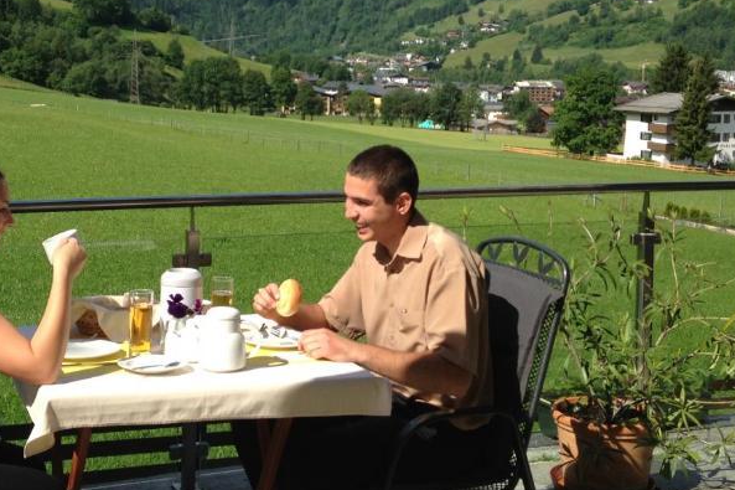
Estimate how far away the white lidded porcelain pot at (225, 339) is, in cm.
282.6
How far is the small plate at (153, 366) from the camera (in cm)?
282.0
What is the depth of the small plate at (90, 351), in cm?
297.5
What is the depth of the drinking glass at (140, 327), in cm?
313.3
